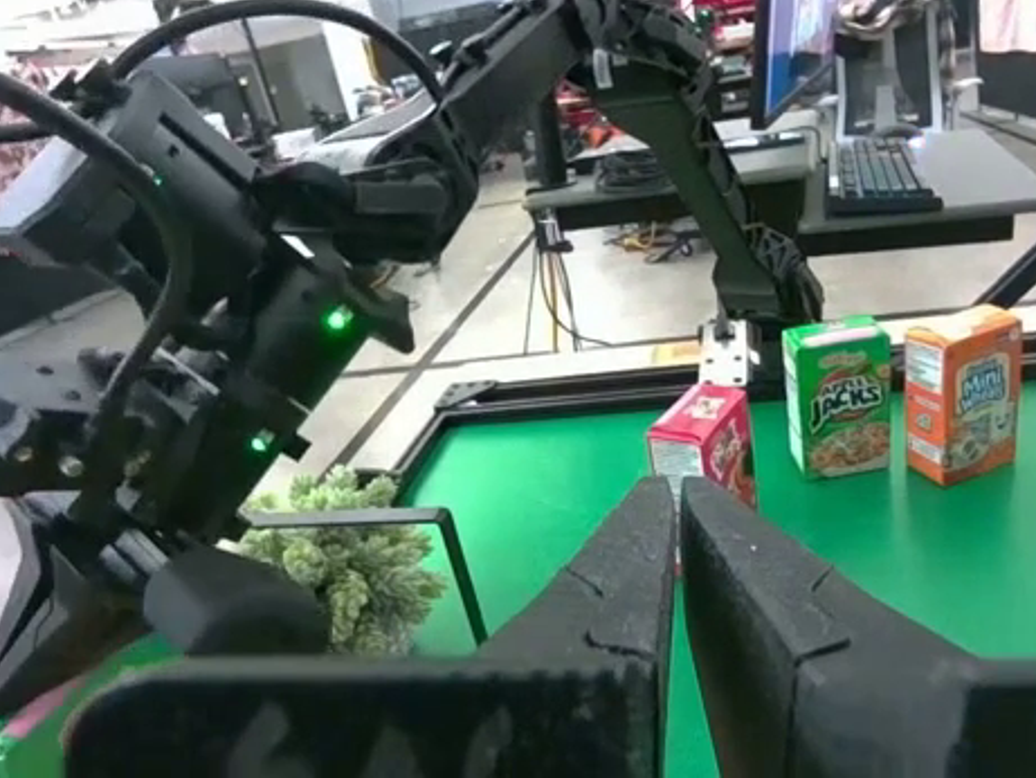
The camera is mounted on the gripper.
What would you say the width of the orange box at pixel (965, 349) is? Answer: To fit around the orange box at pixel (965, 349), the fingers should spread 82 mm.
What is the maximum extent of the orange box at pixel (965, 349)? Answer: The maximum extent of the orange box at pixel (965, 349) is roughly 128 mm.
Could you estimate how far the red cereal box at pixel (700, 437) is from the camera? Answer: The z-distance from the camera to the red cereal box at pixel (700, 437) is 459 mm.
